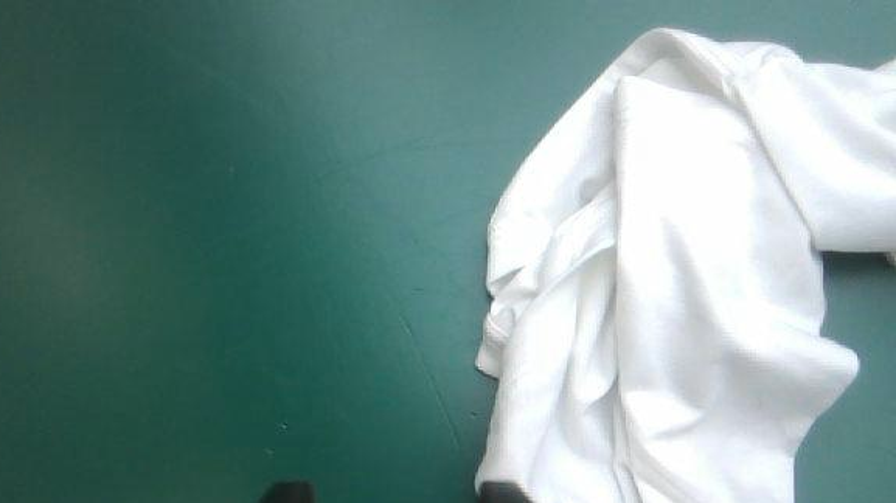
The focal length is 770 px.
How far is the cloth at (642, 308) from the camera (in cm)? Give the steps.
Physical span ≈ 14.1 cm
Opposite edges: (487, 286), (819, 333)
Apparent span = √((819 − 487)² + (333 − 286)²) = 335 px
Distance from the camera = focal length × physical span / apparent span = 770 × 14.1 / 335 = 32.4 cm
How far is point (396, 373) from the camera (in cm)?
35.4
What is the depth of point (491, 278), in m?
0.34
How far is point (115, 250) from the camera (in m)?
0.38
